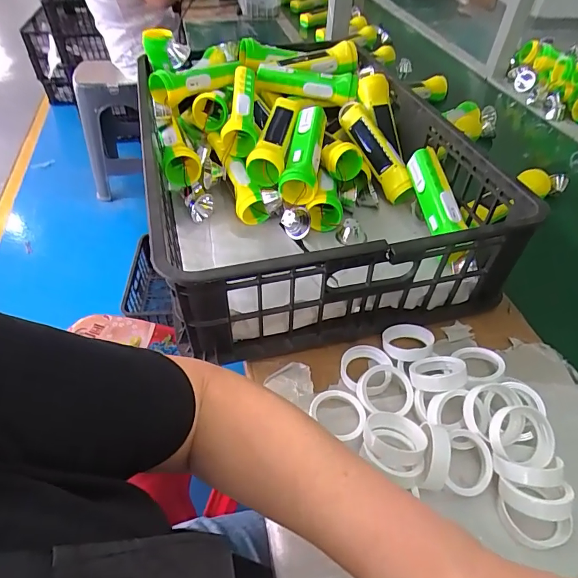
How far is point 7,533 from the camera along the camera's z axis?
15.2cm

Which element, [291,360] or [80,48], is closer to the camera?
[291,360]

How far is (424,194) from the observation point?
1.725ft

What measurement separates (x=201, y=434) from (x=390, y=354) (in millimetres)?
225

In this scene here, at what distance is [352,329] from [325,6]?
724 millimetres

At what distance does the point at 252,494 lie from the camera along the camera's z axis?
0.268m

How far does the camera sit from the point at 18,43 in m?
1.547

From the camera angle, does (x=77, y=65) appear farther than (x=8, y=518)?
Yes

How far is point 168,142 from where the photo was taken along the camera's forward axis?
531 mm

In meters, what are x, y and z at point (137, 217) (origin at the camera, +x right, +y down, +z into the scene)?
(-0.549, -0.257, 1.520)

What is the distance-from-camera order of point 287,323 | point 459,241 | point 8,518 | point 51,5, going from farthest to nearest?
1. point 51,5
2. point 287,323
3. point 459,241
4. point 8,518

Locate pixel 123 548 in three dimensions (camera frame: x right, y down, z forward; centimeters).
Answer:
(-7.0, 11.0, 17.9)

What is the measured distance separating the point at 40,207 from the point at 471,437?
1.618m

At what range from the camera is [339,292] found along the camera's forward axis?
411 millimetres

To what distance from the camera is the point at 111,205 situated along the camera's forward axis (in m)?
1.488

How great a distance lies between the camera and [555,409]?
40.4 centimetres

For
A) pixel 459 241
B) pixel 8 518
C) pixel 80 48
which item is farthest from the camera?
pixel 80 48

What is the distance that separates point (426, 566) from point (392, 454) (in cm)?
14.9

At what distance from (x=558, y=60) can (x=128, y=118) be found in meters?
1.192

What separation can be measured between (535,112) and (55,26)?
3.417 ft

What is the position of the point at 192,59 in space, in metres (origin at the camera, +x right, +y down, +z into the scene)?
(-0.127, -0.305, 0.559)

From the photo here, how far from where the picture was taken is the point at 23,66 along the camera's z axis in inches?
59.39

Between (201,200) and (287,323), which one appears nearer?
(287,323)
